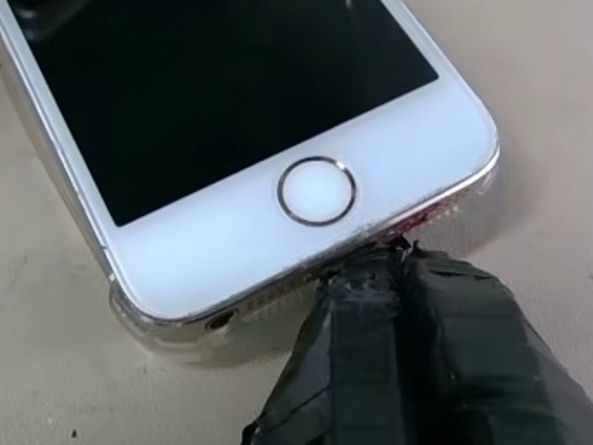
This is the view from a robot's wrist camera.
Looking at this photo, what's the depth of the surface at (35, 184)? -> 110 mm
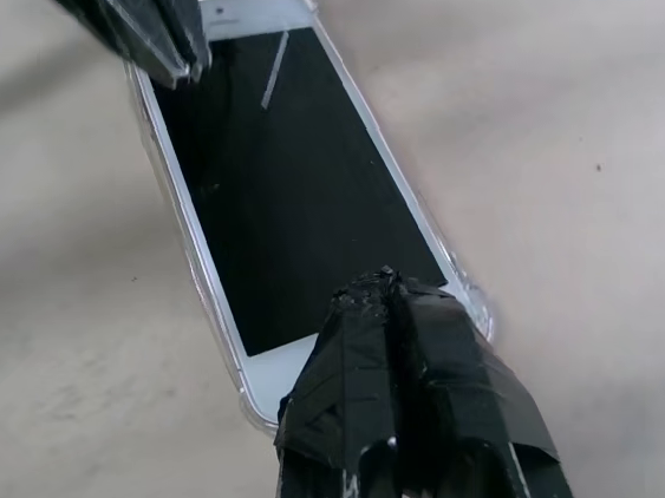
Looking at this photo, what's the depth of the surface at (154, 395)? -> 102 mm
